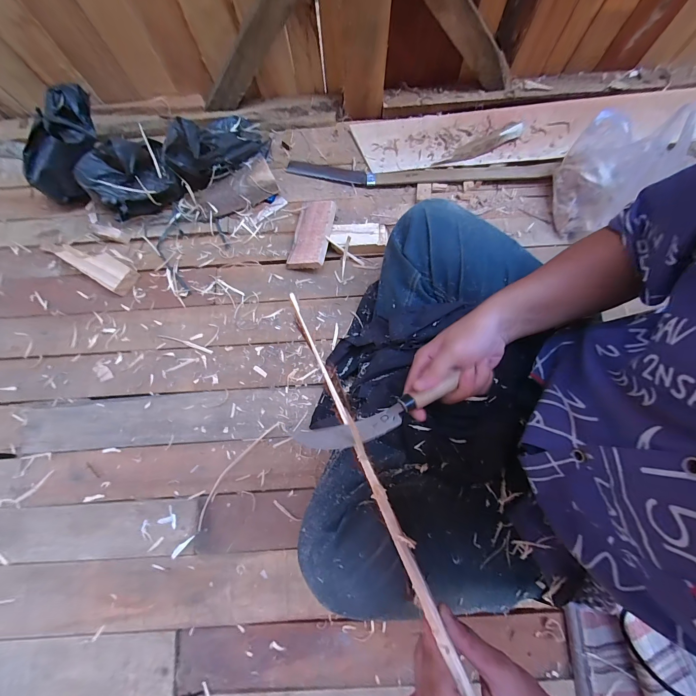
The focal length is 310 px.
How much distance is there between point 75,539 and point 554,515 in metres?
0.744

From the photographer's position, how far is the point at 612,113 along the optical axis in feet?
1.748

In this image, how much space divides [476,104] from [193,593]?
1.128 metres

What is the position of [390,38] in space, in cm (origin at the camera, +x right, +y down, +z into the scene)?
(8.3, -60.2, 60.1)

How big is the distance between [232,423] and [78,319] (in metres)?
0.398

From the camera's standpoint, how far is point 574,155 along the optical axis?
1.958 feet

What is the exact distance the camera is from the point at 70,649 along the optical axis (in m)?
0.503

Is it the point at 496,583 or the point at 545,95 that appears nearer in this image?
the point at 496,583

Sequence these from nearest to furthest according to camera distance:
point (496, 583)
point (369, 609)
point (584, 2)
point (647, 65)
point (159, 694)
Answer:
1. point (369, 609)
2. point (496, 583)
3. point (159, 694)
4. point (584, 2)
5. point (647, 65)

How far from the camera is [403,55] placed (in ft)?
2.088

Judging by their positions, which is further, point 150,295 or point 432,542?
point 150,295

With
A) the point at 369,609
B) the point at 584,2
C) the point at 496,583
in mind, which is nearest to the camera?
the point at 369,609

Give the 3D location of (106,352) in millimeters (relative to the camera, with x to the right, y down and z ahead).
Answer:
(-487, 8, 622)

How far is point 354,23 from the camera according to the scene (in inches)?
21.29

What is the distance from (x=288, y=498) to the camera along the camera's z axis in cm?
54.5

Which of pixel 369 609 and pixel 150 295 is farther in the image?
pixel 150 295

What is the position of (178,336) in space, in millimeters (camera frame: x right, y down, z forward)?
(-342, -23, 623)

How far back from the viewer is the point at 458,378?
0.313m

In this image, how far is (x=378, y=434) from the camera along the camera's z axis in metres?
0.292

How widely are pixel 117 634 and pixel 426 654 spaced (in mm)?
570

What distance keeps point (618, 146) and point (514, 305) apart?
49.0 cm

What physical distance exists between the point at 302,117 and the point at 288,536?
881mm

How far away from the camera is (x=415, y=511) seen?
1.077 ft
